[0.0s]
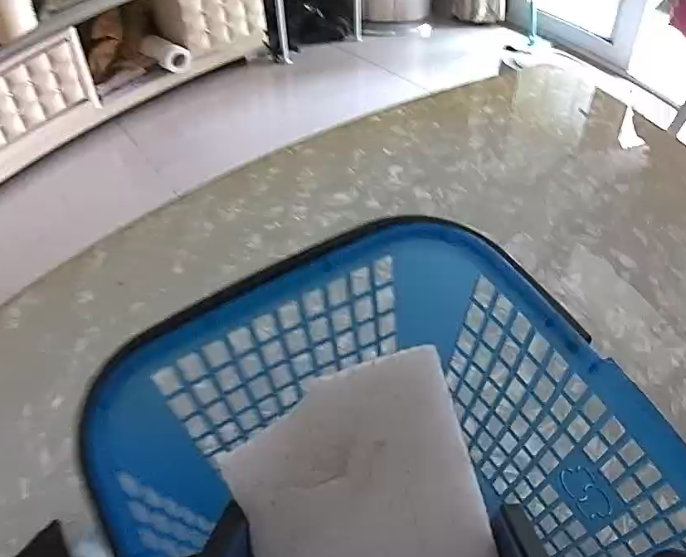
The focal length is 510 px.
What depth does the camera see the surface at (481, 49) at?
163.1 cm.
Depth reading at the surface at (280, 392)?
21.8 cm.
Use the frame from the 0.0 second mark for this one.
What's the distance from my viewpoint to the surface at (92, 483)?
13.9 cm.
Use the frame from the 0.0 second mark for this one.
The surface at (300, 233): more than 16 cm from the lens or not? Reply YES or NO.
YES.
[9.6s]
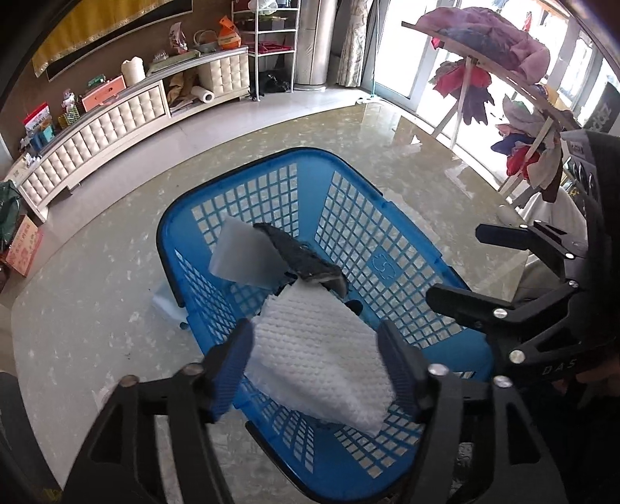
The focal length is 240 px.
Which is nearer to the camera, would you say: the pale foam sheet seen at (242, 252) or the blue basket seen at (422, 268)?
The blue basket.
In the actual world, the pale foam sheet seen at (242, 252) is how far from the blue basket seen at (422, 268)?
16.1 cm.
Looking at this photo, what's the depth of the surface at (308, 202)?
25.9 cm.
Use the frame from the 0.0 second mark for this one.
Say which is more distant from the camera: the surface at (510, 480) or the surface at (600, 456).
The surface at (510, 480).
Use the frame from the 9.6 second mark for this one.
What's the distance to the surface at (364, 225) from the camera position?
21.6 cm.
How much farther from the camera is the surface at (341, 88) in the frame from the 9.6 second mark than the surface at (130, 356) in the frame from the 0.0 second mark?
139.7 cm.
